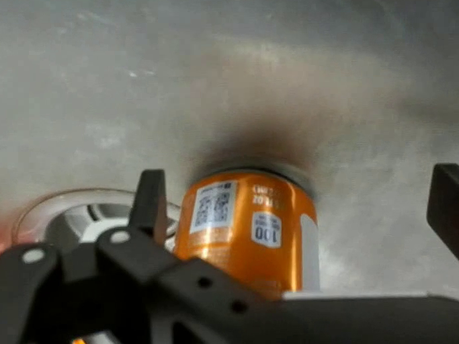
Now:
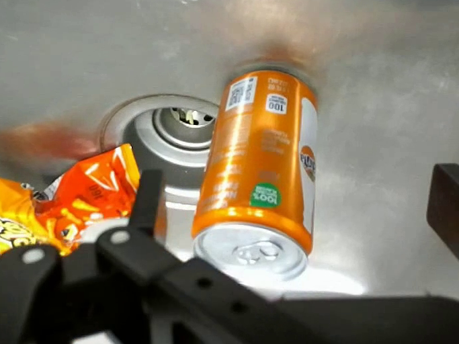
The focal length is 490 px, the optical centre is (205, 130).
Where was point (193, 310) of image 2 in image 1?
on the gripper
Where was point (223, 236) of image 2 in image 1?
out of view
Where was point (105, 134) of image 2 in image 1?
[19, 233]
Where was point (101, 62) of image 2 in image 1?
[9, 146]
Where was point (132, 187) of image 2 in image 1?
hidden
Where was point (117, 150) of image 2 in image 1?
hidden
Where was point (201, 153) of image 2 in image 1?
hidden
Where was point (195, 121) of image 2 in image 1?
hidden
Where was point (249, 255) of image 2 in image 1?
out of view
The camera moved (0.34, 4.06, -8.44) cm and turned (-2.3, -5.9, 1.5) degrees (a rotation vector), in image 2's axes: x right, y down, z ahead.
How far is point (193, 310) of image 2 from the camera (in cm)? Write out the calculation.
Match in image 1: it moves with the camera, so can't triangulate
Estimated depth ≈ 8.4 cm
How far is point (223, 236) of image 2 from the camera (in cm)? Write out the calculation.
Match in image 1: out of view, so can't triangulate
Estimated depth ≈ 22.3 cm
